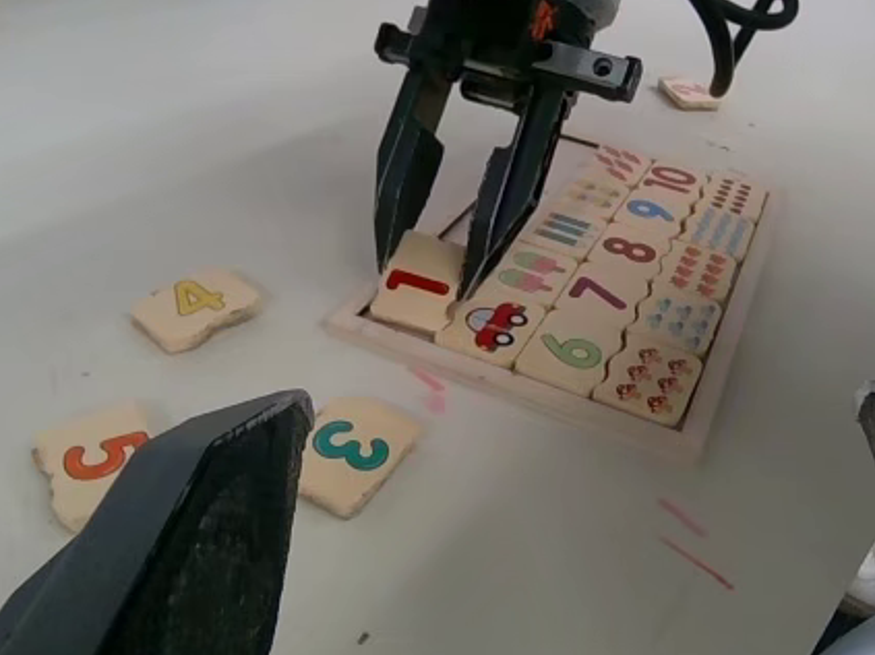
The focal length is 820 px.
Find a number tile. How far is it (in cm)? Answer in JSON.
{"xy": [187, 310], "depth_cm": 26.2}
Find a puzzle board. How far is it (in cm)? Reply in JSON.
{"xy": [679, 443], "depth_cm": 24.4}
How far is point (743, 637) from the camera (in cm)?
19.5
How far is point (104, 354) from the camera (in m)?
0.244
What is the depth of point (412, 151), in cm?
28.5
